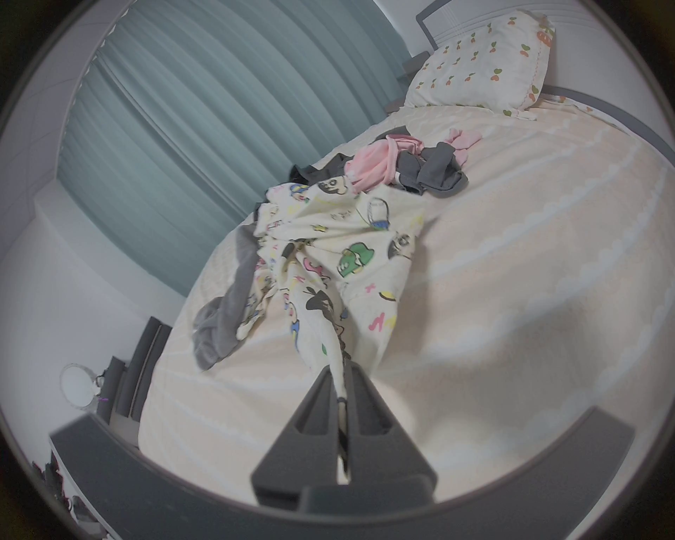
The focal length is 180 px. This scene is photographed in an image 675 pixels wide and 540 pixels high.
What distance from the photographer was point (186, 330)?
0.551m

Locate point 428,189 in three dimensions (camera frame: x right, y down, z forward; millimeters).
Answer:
(119, -104, 211)

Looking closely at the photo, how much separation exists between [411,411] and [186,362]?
58.1cm

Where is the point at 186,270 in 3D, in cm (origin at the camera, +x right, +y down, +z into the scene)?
(-168.1, 0.7, 167.5)

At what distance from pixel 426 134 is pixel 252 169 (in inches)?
47.32

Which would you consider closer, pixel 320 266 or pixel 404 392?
pixel 404 392

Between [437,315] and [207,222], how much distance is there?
5.814ft

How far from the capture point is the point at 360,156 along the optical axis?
0.246 metres

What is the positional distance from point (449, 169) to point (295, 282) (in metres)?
0.248

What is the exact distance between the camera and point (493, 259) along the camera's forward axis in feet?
0.408

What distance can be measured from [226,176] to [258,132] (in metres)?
0.410

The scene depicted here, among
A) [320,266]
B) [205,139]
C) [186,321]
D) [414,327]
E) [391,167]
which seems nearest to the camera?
[414,327]

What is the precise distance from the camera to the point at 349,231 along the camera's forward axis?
183 mm

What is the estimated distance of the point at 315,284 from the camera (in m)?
0.167

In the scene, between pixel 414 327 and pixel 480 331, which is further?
pixel 414 327

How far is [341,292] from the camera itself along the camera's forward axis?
17.0 centimetres

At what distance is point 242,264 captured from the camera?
323mm

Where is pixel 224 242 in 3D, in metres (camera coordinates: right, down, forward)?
(-0.812, -0.197, 1.171)

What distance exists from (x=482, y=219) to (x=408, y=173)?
0.395 ft

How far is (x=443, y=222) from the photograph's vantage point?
179 mm

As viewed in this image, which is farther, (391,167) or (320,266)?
(391,167)

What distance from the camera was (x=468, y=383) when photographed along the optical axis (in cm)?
8.9

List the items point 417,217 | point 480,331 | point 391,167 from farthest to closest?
point 391,167 → point 417,217 → point 480,331
